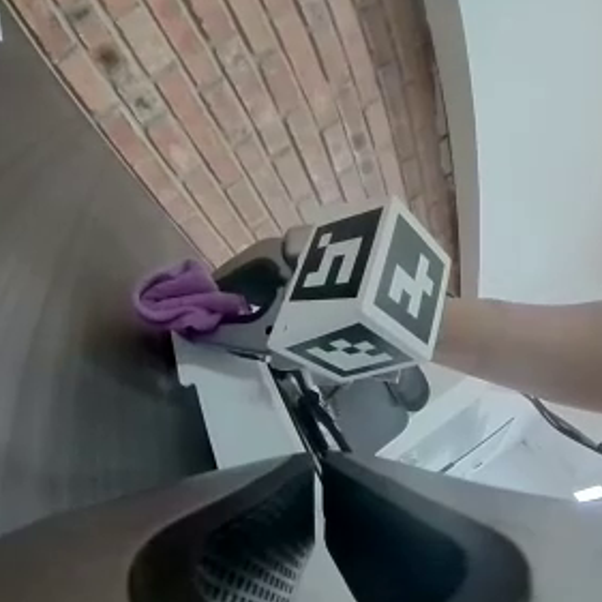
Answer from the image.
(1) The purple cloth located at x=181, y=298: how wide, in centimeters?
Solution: 6.2 centimeters.
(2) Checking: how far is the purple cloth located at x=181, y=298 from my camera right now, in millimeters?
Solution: 243 millimeters.
